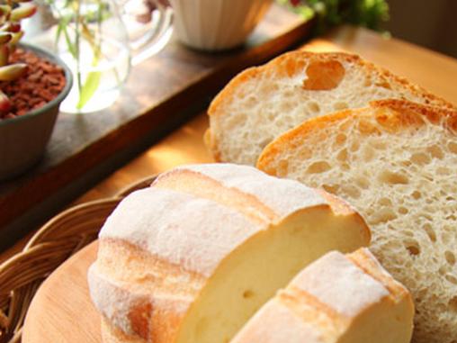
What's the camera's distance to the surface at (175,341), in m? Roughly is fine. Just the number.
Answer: 0.35
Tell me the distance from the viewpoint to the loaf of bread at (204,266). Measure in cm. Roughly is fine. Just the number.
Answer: 35
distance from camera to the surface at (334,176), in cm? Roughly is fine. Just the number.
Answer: 44
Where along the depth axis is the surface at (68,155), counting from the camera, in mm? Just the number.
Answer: 524
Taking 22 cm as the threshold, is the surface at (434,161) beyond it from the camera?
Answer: Yep.
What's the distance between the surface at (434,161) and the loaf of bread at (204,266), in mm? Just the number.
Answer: 124
